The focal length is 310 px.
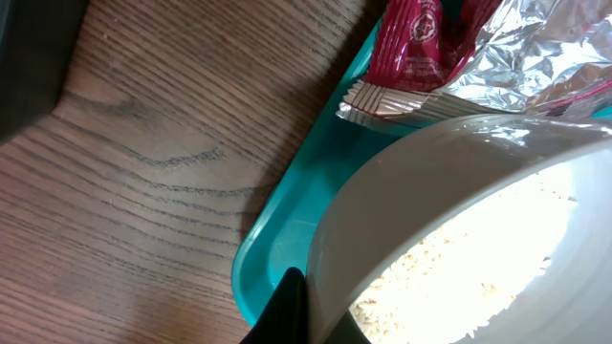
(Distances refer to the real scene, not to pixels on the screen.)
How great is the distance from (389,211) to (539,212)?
2.84 inches

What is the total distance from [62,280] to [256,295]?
10.2cm

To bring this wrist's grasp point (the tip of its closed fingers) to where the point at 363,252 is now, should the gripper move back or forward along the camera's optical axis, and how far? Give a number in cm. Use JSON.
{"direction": "back", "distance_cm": 3.0}

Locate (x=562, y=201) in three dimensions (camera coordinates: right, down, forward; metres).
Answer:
(0.085, 0.009, 0.102)

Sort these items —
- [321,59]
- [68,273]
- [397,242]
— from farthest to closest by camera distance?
[68,273] → [321,59] → [397,242]

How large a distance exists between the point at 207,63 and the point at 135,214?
0.262ft

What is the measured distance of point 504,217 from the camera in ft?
0.35

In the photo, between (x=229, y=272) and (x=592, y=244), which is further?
(x=229, y=272)

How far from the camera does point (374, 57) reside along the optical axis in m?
0.11

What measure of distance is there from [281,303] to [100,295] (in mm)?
146

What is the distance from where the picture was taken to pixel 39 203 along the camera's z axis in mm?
142

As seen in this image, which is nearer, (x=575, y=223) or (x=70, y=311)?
(x=575, y=223)

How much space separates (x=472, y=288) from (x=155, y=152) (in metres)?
0.14

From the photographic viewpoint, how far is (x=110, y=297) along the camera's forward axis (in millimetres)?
166

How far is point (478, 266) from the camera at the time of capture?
113 mm

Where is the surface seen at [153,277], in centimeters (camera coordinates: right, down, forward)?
(-8.0, 5.5, 16.2)

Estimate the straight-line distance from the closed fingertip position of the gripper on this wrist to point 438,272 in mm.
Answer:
52

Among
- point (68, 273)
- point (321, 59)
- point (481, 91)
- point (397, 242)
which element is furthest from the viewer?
point (68, 273)

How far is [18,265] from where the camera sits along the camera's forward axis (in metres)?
0.15

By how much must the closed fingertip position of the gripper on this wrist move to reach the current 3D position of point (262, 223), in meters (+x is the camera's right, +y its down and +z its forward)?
(-0.019, -0.011, 0.044)

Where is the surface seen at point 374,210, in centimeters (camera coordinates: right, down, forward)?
(1.6, 0.9, 7.2)

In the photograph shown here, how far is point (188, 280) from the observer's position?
0.537 ft

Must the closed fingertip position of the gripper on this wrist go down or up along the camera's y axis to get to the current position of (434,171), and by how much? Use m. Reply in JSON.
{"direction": "up", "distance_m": 0.034}

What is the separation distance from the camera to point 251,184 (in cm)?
14.4

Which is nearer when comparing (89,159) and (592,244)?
(592,244)

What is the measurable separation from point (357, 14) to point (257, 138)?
2.48 inches

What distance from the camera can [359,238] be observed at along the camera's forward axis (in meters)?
0.07
